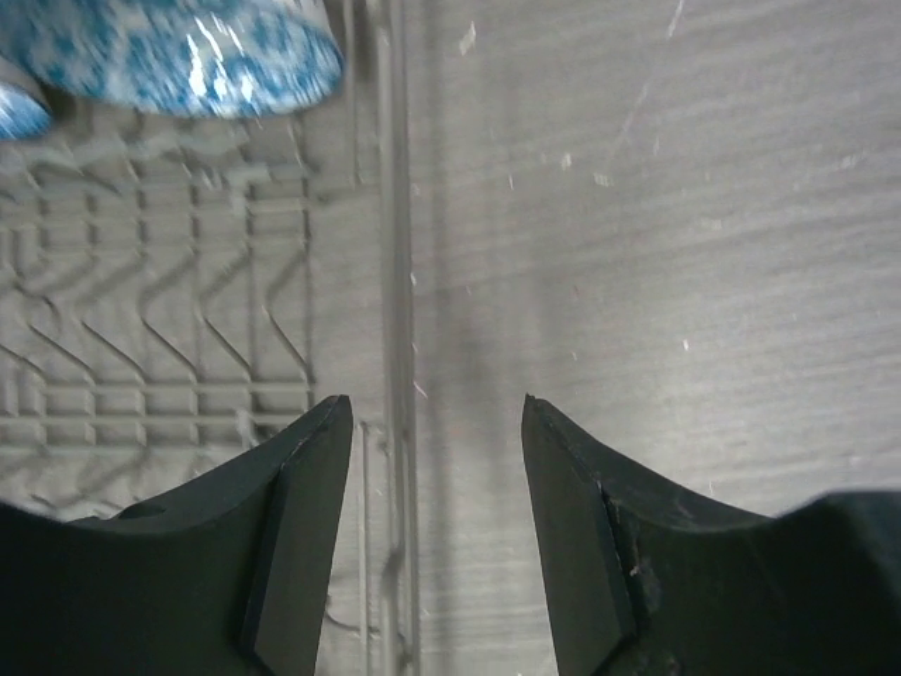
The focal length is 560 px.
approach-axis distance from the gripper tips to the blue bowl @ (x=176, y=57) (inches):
6.8
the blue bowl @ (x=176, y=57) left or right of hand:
left
